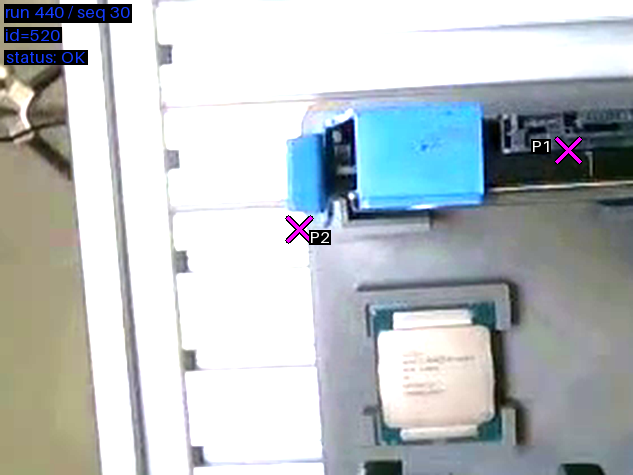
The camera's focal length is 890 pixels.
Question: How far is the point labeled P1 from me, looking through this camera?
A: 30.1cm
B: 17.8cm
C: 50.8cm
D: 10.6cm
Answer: B: 17.8cm

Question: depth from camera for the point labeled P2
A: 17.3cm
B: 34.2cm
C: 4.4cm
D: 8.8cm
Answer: B: 34.2cm

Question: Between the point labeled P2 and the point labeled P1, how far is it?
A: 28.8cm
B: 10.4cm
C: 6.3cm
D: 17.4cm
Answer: D: 17.4cm

